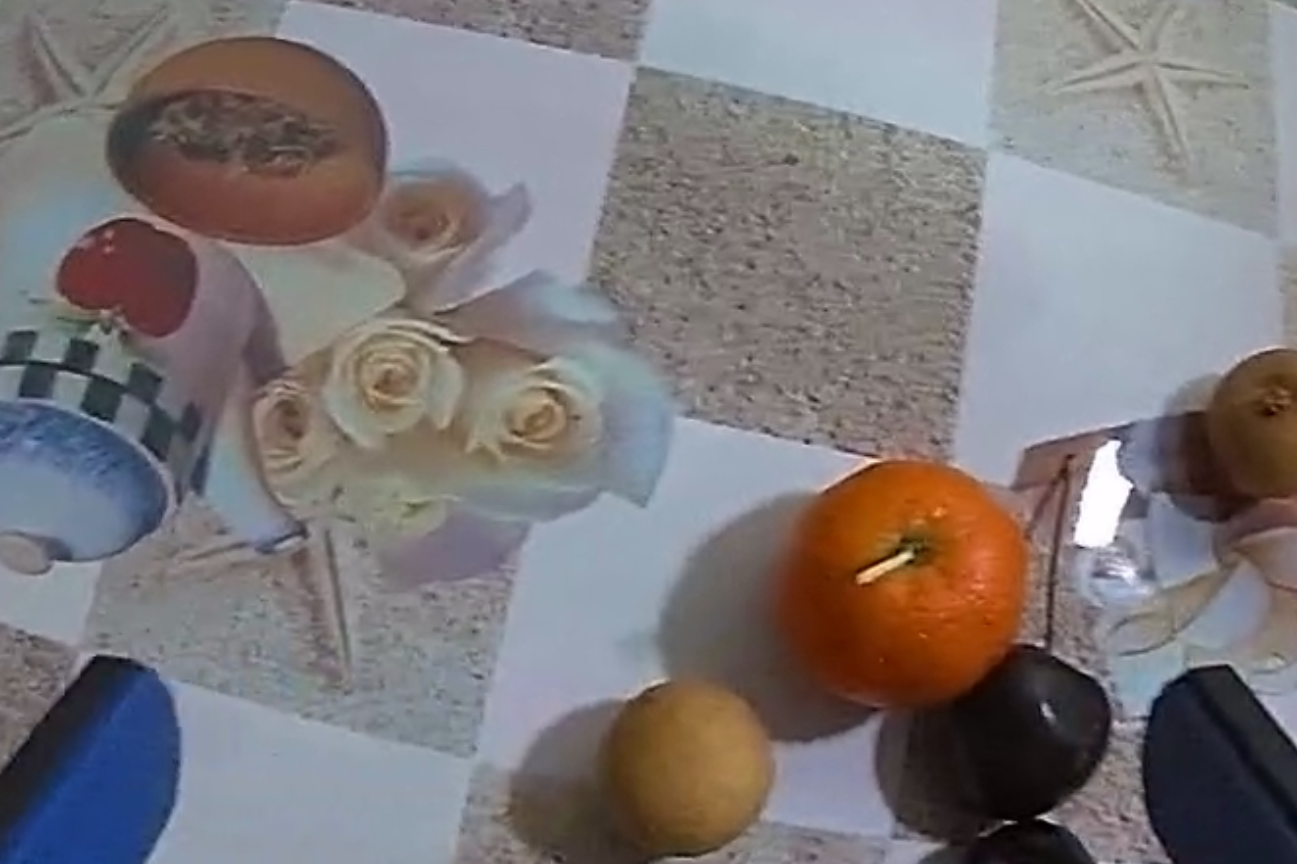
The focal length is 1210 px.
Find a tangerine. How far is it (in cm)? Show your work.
Location: (906, 571)
Edges: (902, 459), (902, 706)
Span in the image = 706 − 459 = 247 px
Physical span ≈ 3.6 cm
Distance from the camera = focal length × physical span / span in the image = 1210 × 3.6 / 247 = 17.6 cm
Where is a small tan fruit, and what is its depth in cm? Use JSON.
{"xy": [1276, 422], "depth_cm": 18.5}
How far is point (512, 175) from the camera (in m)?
0.21
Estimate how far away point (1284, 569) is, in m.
0.20
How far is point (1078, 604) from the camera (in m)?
0.19
